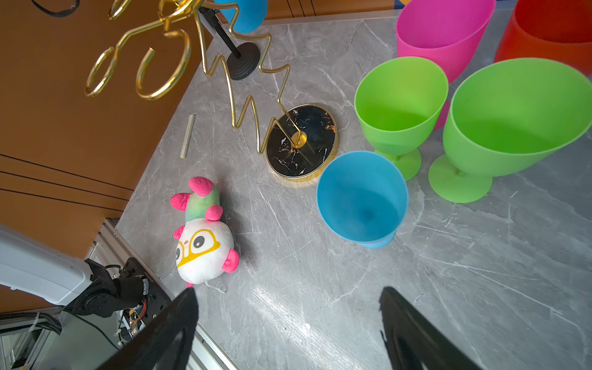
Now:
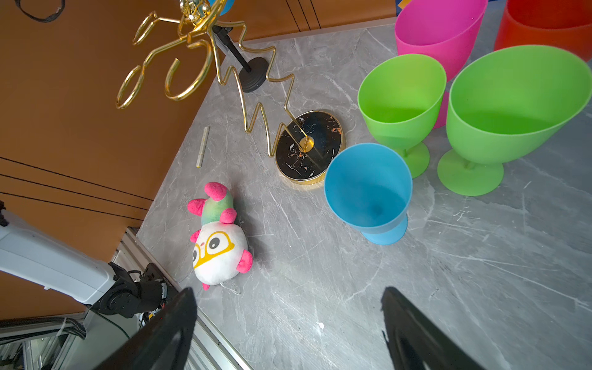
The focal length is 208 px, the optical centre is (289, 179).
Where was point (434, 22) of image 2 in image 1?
[437, 21]
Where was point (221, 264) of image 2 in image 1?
[206, 264]
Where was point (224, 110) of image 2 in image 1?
[211, 97]
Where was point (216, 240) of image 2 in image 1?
[201, 238]
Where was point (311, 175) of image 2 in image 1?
[301, 172]
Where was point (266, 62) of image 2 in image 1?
[257, 49]
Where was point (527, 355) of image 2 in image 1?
[503, 359]
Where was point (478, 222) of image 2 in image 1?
[464, 229]
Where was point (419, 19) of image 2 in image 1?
[422, 17]
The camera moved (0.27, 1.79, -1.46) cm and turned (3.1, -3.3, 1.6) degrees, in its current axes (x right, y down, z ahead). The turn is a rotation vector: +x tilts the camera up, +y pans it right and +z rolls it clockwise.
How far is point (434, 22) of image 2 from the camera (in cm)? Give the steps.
Match in image 1: (437, 21)
Lens distortion: small, but non-square pixels can throw off triangulation
Depth ≈ 26.4 cm
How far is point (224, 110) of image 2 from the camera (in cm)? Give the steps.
Match in image 1: (211, 97)
Lens distortion: small, but non-square pixels can throw off triangulation
Depth ≈ 66.0 cm
